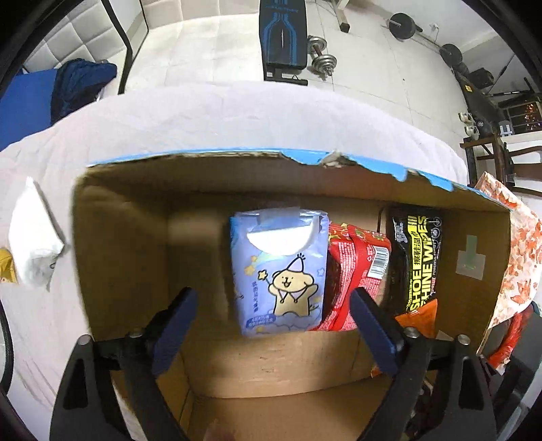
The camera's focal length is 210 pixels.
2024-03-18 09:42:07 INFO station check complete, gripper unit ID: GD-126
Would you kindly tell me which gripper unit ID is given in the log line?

The gripper unit ID in the log line is GD-126.

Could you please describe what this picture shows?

An open cardboard box on a white cloth holds several colourful packets, with dark gripper fingers reaching in from below and exercise equipment in the background.

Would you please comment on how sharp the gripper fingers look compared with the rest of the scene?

The gripper fingers look blurry, while the things further away are sharper.

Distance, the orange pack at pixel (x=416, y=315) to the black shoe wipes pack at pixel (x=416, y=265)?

6.1 centimeters

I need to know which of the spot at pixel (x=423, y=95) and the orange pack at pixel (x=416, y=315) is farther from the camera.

the spot at pixel (x=423, y=95)

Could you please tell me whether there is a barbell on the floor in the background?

Yes, there is a barbell on the floor in the background.

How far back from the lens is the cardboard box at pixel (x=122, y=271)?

9.6 centimeters

